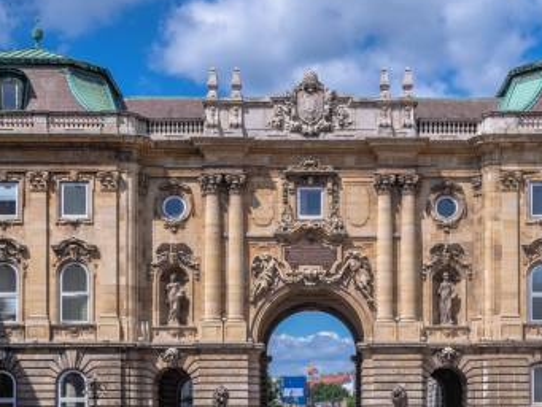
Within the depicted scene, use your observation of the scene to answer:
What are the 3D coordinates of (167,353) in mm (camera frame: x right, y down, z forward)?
(-4547, 6617, 64653)

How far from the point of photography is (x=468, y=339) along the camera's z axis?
64.8m

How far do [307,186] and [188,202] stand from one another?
17.8ft

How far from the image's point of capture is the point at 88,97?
6705cm

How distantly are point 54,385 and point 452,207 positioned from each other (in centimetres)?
1934

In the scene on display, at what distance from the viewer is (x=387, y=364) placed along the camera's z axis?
64180 millimetres

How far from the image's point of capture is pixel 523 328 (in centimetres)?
6358

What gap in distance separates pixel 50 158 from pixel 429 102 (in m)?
18.9

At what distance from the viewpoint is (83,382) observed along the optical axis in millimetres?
64099

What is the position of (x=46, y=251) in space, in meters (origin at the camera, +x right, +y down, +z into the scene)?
(-9.80, 2.13, 64.57)

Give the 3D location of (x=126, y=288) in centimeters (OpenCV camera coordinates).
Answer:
(-636, 374, 6471)

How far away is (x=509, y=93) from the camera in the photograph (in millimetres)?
68802

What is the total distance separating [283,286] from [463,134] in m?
10.6

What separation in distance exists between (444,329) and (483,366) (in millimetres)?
2511

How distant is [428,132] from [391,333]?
924cm

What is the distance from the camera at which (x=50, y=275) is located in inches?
2541

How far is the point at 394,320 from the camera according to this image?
213 ft

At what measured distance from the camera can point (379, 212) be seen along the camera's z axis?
6573 centimetres
